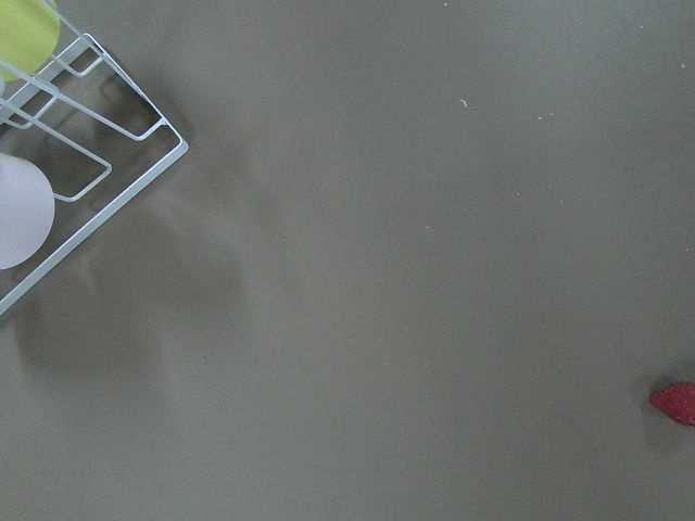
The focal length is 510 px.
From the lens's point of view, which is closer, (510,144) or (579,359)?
(579,359)

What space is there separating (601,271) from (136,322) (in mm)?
363

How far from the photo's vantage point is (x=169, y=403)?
1.289 feet

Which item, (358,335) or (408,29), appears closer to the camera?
(358,335)

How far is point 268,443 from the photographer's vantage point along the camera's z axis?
384mm

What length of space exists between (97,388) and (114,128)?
0.203 metres

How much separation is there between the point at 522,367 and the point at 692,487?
144mm

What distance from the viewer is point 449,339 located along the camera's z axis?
384mm

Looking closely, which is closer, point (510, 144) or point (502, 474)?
point (502, 474)

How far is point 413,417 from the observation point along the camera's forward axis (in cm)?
37.9

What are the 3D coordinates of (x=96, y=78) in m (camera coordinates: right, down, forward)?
(-0.215, -0.158, 0.430)

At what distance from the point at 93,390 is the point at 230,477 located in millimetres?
129

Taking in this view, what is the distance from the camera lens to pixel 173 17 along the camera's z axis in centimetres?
43.4

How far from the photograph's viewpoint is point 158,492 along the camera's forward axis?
385 millimetres

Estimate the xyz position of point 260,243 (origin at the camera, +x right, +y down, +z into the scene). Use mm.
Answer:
(-70, -16, 404)

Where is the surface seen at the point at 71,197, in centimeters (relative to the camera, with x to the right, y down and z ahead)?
(-23.0, -5.5, 41.9)

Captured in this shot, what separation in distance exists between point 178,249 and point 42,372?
0.480 feet

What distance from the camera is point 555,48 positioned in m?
0.408

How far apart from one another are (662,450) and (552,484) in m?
0.083

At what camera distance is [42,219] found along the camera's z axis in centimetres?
32.7

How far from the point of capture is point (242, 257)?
40.3 cm
